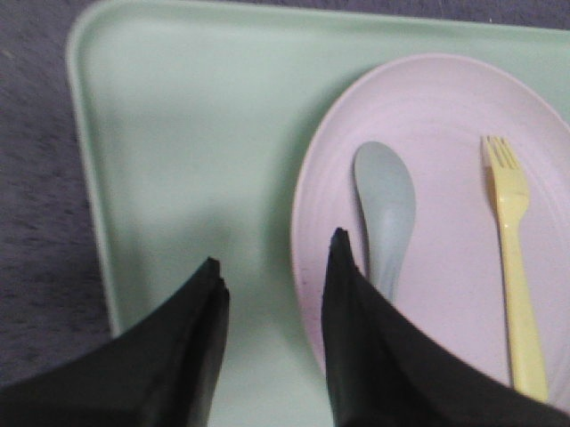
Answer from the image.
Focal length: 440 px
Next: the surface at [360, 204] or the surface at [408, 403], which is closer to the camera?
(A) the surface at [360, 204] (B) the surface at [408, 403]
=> B
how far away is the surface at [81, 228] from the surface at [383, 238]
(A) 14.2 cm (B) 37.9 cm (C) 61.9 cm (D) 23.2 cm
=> A
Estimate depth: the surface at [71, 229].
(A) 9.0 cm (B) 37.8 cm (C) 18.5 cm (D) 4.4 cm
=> C
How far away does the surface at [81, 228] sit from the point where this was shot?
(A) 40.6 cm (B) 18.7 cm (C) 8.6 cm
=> B
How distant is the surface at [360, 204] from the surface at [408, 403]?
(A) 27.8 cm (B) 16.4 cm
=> B
